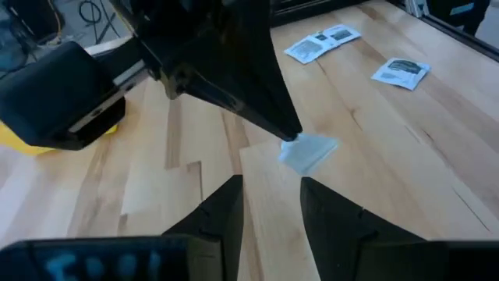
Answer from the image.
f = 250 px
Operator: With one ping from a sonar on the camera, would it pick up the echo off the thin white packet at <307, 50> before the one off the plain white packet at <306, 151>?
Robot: no
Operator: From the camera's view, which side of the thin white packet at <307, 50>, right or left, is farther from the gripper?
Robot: right
